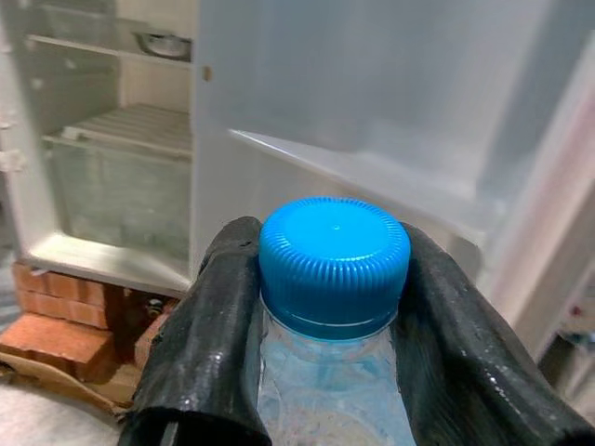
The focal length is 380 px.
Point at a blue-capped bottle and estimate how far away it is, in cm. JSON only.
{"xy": [336, 253], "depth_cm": 6.6}
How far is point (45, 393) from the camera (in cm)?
77.5
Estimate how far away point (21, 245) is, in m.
0.753
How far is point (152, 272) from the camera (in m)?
0.776
